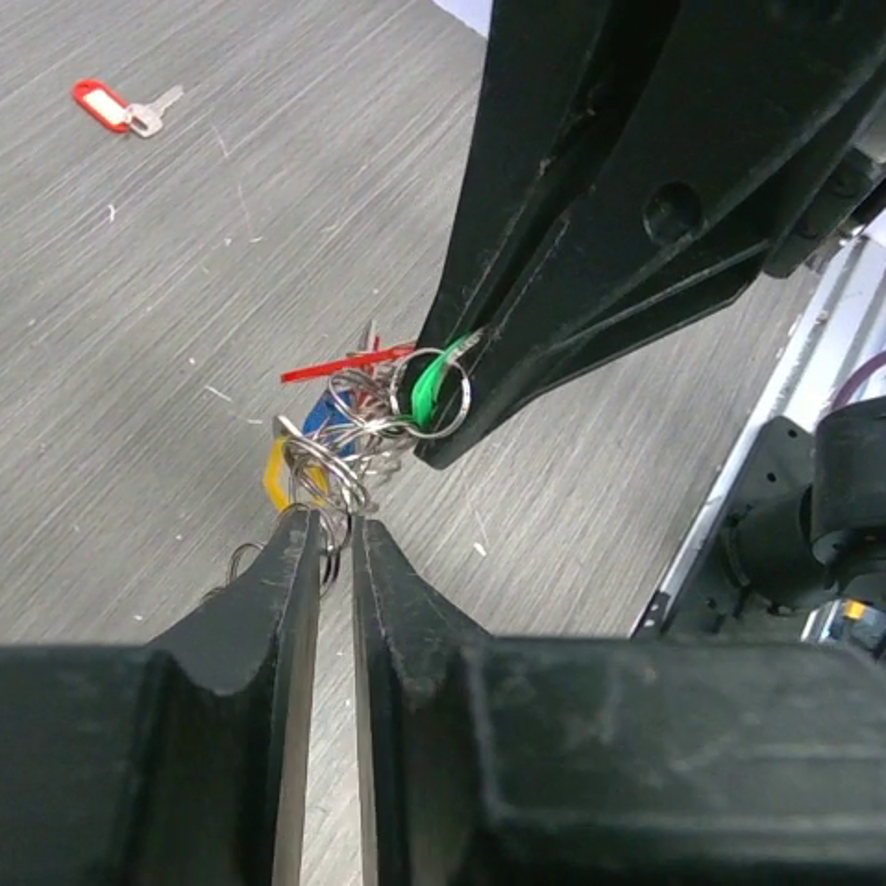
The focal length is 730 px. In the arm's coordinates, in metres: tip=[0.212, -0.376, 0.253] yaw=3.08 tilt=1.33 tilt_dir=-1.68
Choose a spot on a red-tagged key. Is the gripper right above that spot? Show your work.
Red-tagged key: pixel (93, 95)
Going straight down, the gripper lands at: (244, 681)
Error right in the picture ≈ -0.124 m
Error up in the picture ≈ 0.362 m
Picture right, in the arm's axes = (cos(yaw), sin(yaw)) = (cos(3.08), sin(3.08)) = (-0.998, 0.062)
Picture up, in the arm's axes = (-sin(yaw), cos(yaw)) = (-0.062, -0.998)
Move = error right × picture right + error up × picture up = -0.124 × (-0.998, 0.062) + 0.362 × (-0.062, -0.998) = (0.101, -0.369) m
Target = tip + move = (0.212, -0.376) + (0.101, -0.369) = (0.313, -0.745) m
Distance to move = √(0.101² + (-0.369)²) = 0.383 m
Lined up (within 0.02 m)? 0.383 ≥ 0.02, so no
